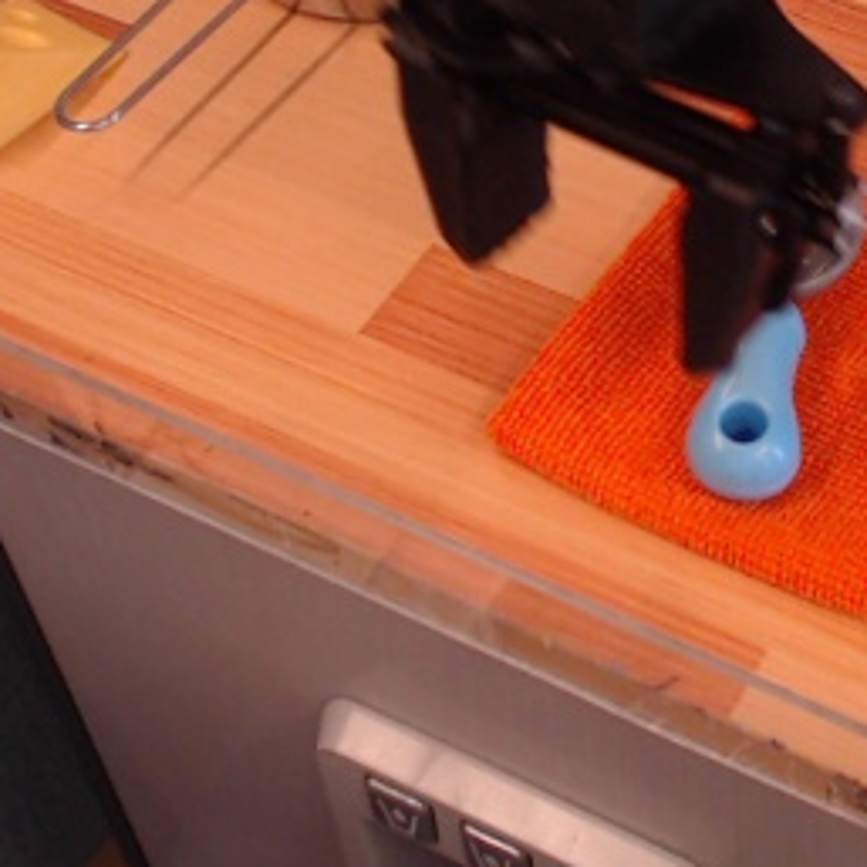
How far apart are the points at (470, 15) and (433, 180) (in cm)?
3.6
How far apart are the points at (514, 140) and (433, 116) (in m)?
0.02
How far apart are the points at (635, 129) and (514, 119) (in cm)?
3.9
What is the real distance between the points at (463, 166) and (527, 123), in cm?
2.0
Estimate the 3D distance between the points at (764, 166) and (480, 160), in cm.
6.9
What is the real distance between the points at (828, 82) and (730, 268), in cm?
3.8
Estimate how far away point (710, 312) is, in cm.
36.7
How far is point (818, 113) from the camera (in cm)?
33.5
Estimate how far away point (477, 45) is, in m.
0.38
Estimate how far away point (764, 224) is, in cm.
34.9
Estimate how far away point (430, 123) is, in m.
0.38
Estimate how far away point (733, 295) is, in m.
0.36
